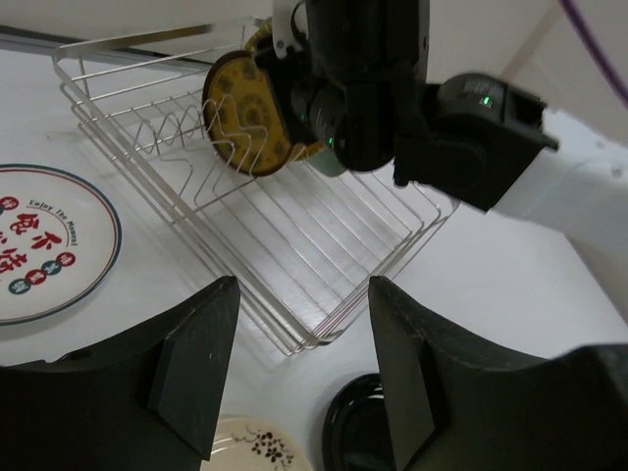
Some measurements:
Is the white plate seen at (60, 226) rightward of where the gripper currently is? No.
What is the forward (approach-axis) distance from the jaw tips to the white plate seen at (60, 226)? 179 mm.
